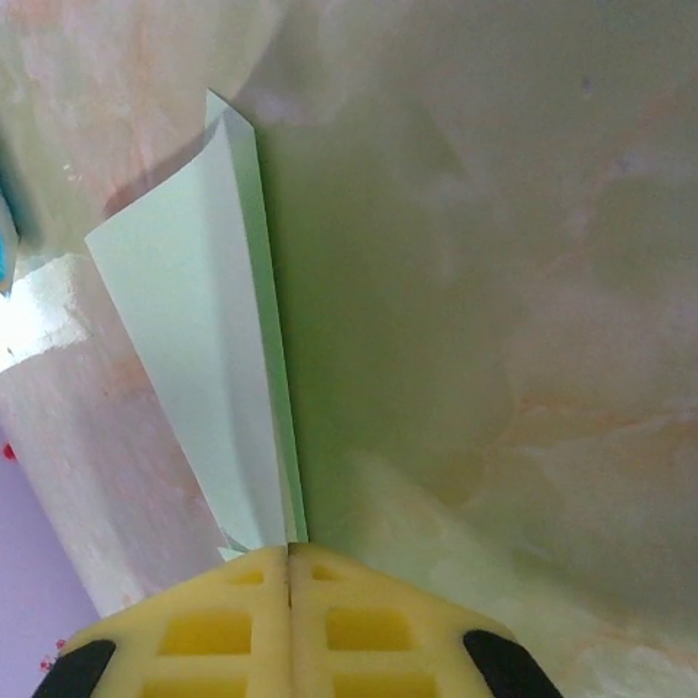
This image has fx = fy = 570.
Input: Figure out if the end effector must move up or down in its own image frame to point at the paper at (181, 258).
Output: up
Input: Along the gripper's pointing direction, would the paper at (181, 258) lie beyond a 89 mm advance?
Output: no
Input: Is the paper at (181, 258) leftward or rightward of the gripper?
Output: left
